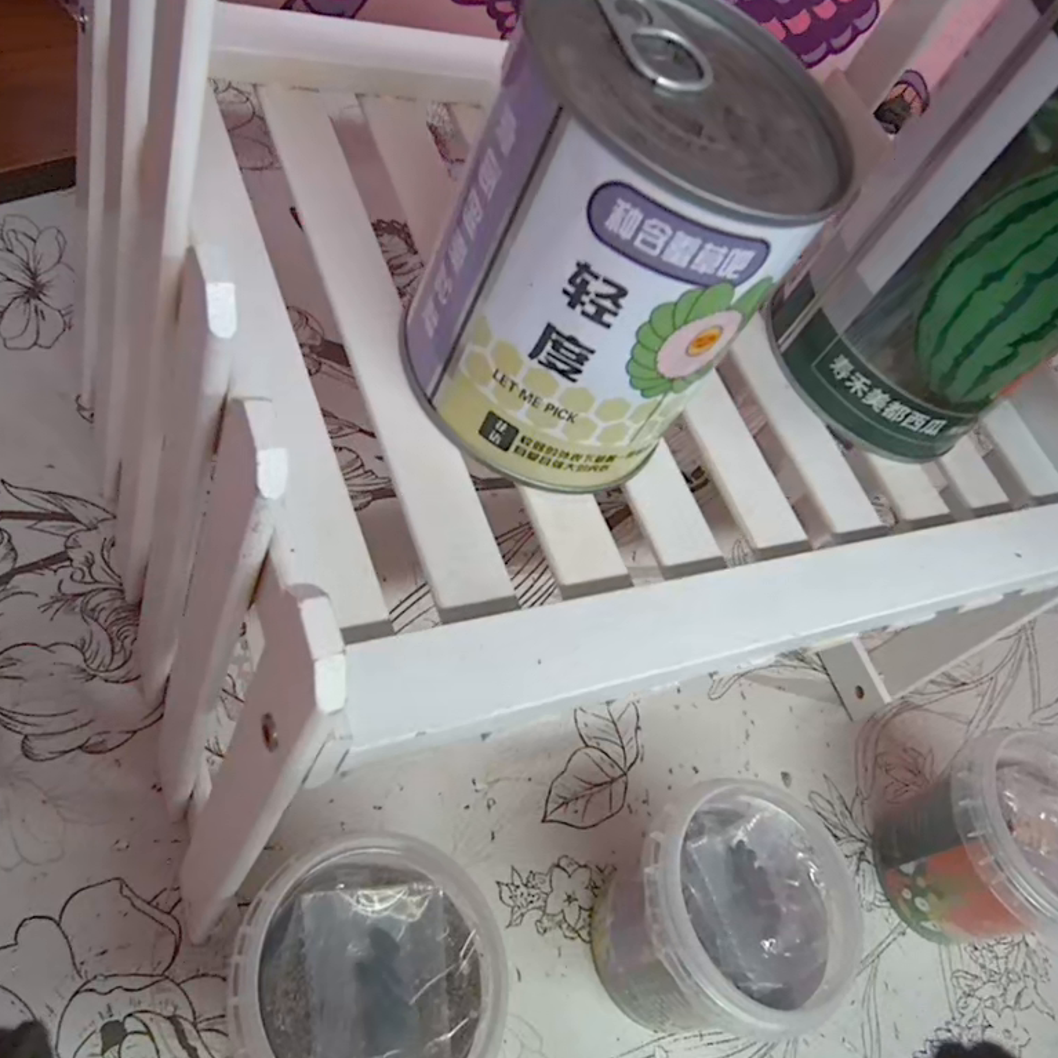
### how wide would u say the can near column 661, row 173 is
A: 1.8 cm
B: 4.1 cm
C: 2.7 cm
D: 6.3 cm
D

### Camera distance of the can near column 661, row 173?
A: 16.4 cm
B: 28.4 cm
A

